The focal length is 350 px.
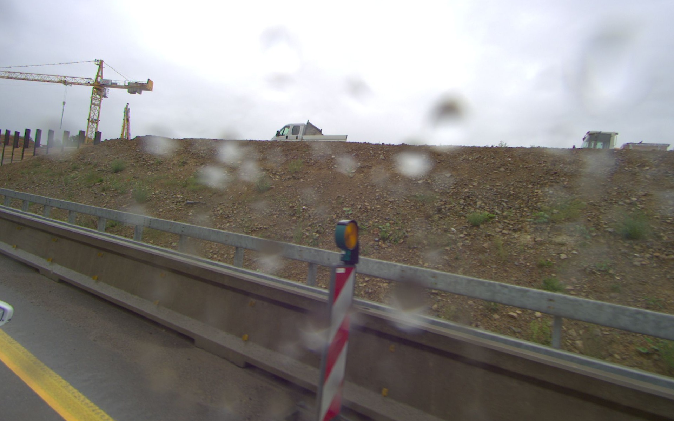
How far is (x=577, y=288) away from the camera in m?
6.47

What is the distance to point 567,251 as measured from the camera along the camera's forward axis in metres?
7.63

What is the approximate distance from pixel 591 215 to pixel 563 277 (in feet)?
9.47

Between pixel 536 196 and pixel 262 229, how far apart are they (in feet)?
26.0

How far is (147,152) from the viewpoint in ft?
66.6

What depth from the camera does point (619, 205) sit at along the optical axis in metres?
7.55

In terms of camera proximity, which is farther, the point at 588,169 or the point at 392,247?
the point at 588,169

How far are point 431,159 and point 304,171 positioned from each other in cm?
505

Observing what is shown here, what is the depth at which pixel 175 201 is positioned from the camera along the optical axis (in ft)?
43.0

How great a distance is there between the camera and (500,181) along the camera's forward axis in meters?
10.9

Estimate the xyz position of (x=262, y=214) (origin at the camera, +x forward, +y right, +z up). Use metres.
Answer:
(11.31, -2.48, 0.16)

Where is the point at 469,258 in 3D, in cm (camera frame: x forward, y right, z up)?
(772, 292, -82)

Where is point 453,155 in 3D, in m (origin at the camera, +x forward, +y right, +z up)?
(13.12, 4.33, 2.34)

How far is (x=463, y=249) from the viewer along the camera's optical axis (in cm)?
812

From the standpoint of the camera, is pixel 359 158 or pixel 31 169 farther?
pixel 31 169

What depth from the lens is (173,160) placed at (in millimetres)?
18248

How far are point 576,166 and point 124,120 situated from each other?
229 ft

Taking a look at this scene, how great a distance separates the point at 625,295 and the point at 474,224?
11.7ft

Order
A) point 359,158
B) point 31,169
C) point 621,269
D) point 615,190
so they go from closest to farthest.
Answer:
point 621,269 → point 615,190 → point 359,158 → point 31,169

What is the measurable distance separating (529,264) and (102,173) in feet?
65.4

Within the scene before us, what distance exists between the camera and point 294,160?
15294 millimetres

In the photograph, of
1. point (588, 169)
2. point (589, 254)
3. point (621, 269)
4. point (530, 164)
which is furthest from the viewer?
point (530, 164)
